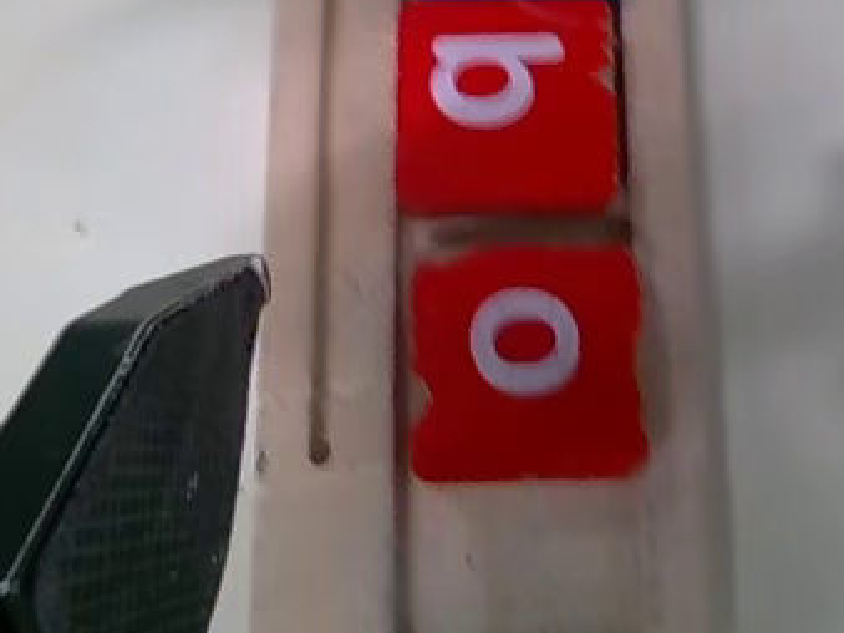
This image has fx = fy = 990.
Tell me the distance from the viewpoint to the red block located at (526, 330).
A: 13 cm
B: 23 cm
A
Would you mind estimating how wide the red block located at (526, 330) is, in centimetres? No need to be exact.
3 cm
